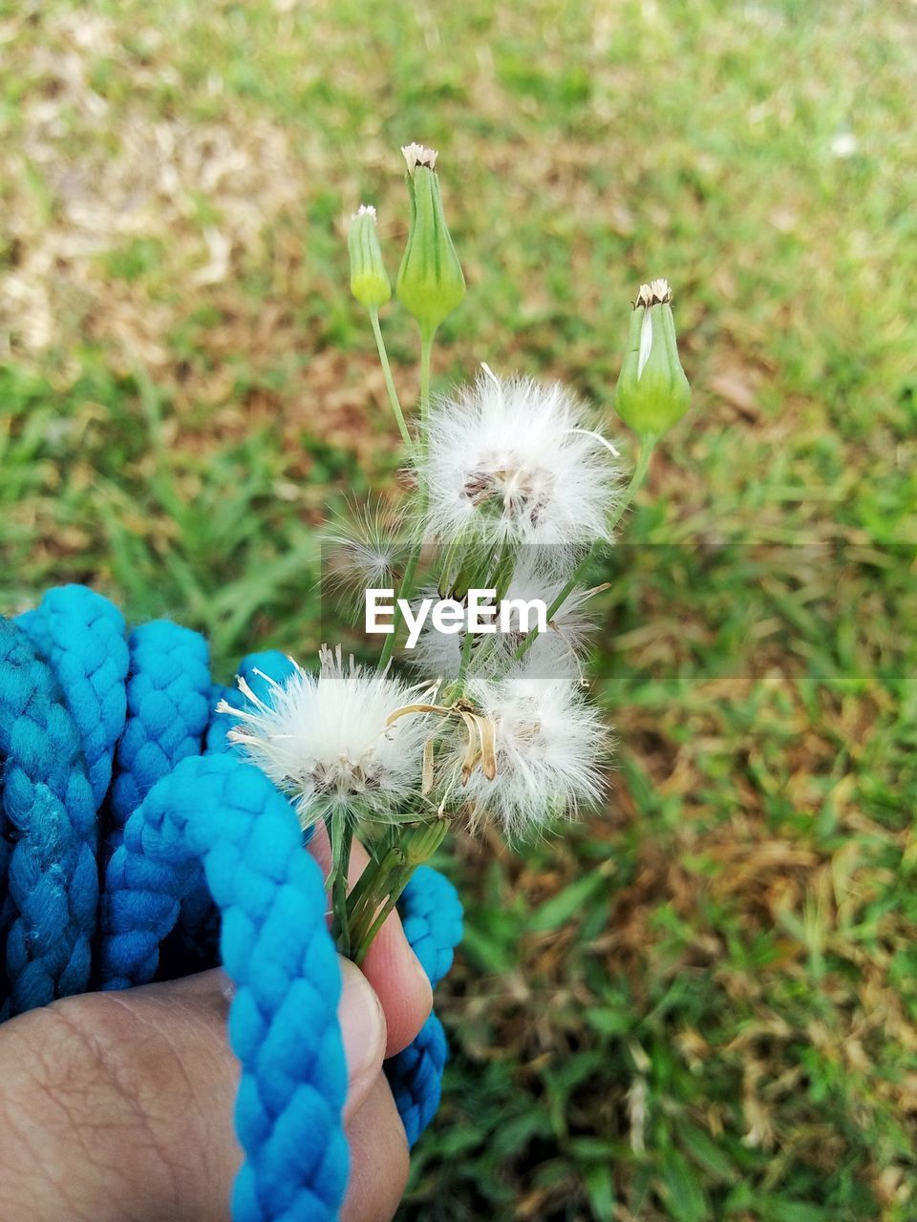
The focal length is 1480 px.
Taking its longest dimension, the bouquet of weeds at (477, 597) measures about four inches.
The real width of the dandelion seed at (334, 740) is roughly one inch.
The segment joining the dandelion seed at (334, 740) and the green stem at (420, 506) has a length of one inch.
